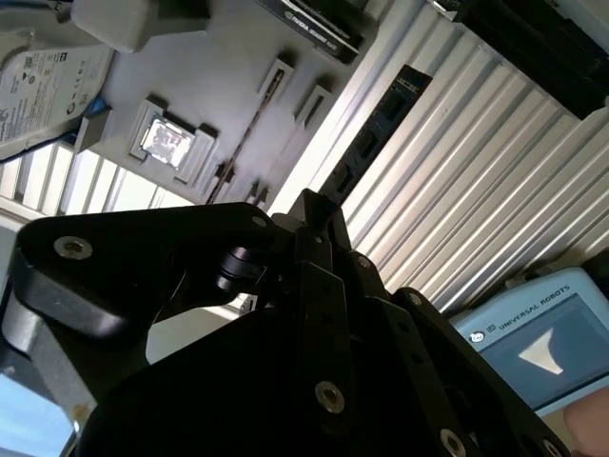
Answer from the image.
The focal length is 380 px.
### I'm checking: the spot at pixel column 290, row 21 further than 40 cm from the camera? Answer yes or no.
No

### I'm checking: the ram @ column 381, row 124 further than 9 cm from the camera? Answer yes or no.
Yes

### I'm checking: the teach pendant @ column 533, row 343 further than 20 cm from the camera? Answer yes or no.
Yes

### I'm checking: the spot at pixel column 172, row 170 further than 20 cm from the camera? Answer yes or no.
Yes

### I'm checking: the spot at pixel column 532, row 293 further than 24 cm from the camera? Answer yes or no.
Yes

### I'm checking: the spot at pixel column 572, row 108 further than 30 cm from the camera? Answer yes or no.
No

